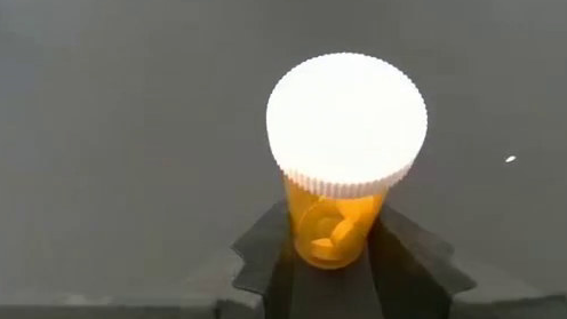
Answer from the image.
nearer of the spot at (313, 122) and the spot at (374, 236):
the spot at (313, 122)
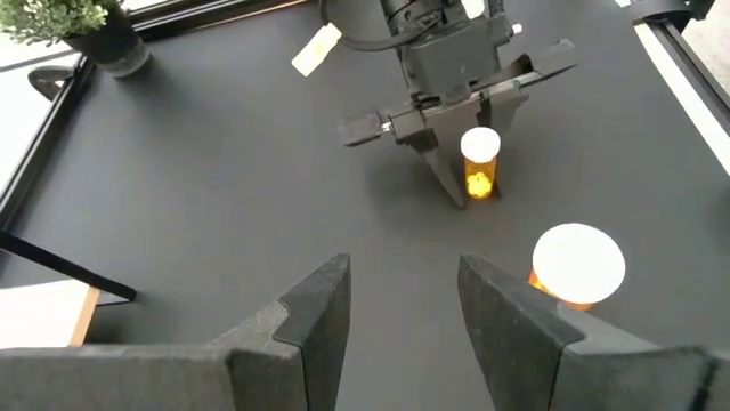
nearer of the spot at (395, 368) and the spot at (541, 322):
the spot at (541, 322)
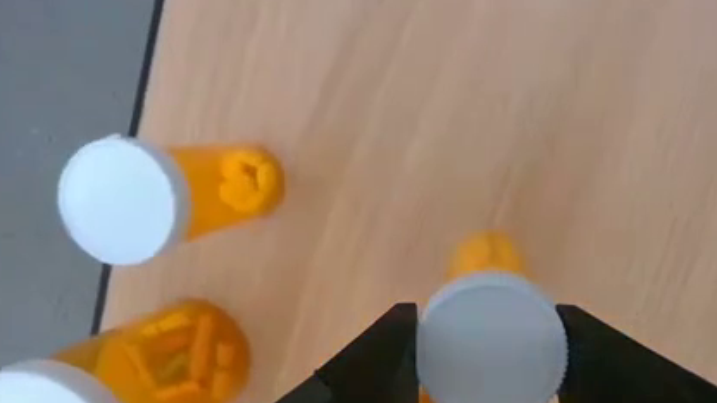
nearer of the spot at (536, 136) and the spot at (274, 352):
the spot at (536, 136)
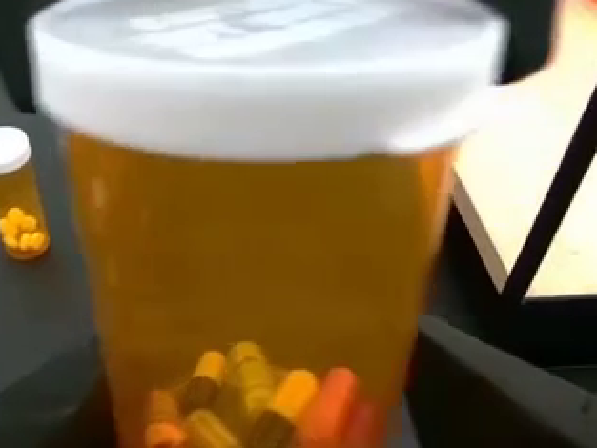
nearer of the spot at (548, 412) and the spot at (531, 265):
the spot at (548, 412)
